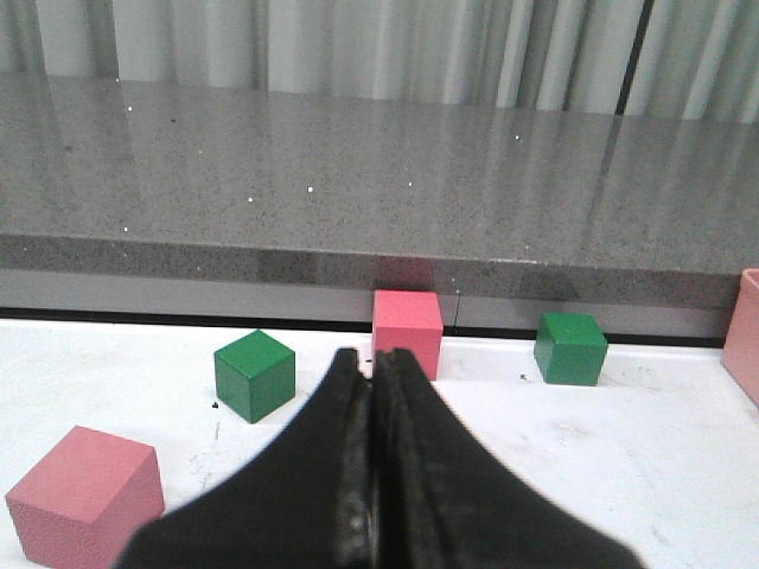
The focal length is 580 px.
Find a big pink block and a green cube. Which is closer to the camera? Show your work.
Big pink block: at (407, 320), depth ≈ 51.4 cm
Green cube: at (254, 366), depth ≈ 46.2 cm
Depths: 46.2 < 51.4
Closer: green cube
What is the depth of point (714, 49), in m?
1.075
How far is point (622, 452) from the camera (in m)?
0.477
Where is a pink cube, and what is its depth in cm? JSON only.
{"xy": [741, 344], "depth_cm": 55.3}
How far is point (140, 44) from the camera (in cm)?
104.7
